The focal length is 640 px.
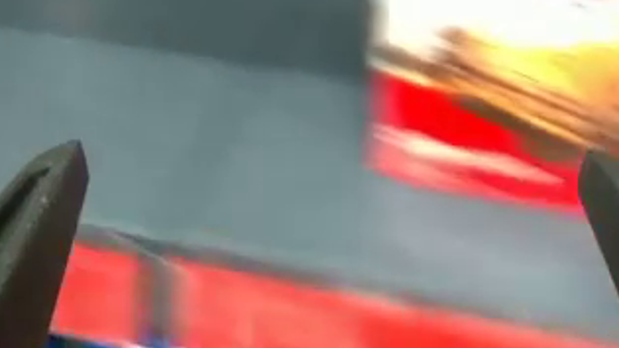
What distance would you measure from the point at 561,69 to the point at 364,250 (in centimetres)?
9.4

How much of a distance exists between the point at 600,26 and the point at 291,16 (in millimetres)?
197

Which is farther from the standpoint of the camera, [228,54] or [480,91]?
[228,54]

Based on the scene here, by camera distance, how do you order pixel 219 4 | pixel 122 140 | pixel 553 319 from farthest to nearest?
pixel 219 4 → pixel 122 140 → pixel 553 319

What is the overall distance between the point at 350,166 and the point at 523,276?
0.276ft

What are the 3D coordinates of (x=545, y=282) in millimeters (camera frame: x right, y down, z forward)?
(85, 39, 237)

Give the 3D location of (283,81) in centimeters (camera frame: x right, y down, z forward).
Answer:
(-1.3, -4.7, 32.7)

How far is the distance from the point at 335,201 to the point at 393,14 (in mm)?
80

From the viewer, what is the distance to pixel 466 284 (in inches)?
9.28

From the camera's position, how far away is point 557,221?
0.854 feet

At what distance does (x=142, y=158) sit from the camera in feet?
0.924

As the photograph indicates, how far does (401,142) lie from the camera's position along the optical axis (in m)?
0.262

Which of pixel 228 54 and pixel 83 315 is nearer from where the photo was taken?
pixel 83 315

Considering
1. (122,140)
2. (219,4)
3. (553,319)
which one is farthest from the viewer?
(219,4)

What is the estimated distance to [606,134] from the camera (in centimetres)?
24.0

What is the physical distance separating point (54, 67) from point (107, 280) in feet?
0.445

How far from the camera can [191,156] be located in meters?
0.283

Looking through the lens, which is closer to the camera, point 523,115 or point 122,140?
point 523,115

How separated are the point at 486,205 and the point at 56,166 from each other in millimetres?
194

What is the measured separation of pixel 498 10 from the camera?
0.708 ft

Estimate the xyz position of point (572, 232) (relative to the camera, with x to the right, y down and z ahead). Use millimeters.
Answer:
(103, 23, 256)

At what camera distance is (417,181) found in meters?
0.274

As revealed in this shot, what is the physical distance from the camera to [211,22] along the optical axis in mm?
370
